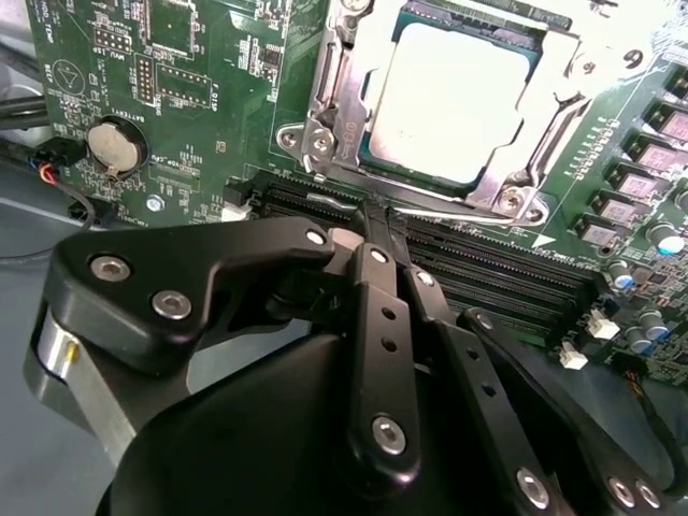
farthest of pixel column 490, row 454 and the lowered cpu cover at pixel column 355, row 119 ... lowered cpu cover at pixel column 355, row 119
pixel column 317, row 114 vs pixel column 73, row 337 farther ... pixel column 317, row 114
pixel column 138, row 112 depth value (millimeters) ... 159
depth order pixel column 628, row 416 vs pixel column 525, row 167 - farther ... pixel column 628, row 416
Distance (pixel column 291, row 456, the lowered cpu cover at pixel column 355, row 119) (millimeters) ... 107
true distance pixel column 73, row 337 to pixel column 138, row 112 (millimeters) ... 118
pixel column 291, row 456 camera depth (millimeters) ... 63
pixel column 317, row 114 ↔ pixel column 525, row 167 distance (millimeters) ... 71
